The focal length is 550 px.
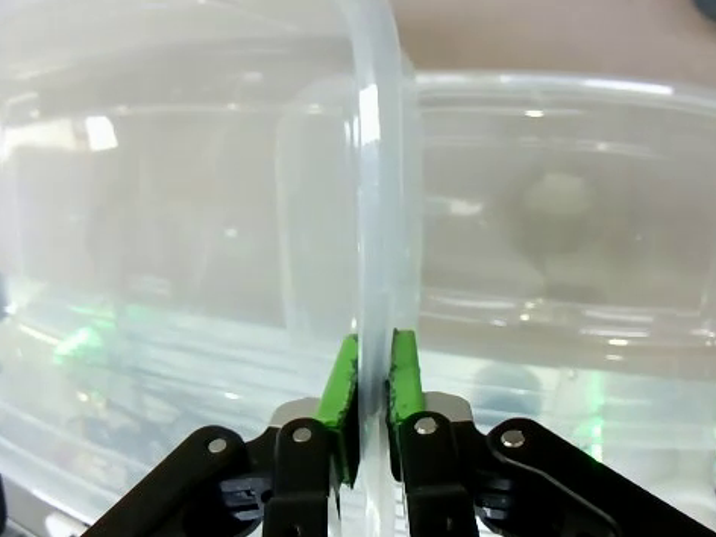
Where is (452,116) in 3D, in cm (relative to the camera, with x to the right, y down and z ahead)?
(6.5, -10.4, 36.4)

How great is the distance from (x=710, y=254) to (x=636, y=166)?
8.8 centimetres

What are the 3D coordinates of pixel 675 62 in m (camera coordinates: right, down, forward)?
(0.211, -0.134, 0.303)

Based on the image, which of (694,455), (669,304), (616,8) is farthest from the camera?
(694,455)

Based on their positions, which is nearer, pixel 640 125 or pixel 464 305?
pixel 640 125

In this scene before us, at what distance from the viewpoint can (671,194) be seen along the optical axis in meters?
0.335

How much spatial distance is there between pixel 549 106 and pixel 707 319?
0.201 metres

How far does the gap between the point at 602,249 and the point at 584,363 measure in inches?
3.70

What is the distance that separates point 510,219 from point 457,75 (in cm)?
10.8

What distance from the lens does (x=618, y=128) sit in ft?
1.089

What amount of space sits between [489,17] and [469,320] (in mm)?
223

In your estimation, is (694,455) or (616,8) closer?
(616,8)

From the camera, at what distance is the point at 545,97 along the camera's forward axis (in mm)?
341

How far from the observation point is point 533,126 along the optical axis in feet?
1.148

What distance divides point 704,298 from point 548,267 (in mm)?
125

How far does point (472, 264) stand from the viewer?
399 millimetres

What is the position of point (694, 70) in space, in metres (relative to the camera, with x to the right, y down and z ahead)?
(0.224, -0.129, 0.301)

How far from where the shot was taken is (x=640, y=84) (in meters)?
0.317

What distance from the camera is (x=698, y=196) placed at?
1.080ft

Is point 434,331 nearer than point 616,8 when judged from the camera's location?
No

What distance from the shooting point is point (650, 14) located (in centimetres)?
29.7

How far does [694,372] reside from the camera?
373 millimetres

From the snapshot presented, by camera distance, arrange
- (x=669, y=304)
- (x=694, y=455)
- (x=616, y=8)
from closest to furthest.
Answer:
(x=616, y=8) < (x=669, y=304) < (x=694, y=455)
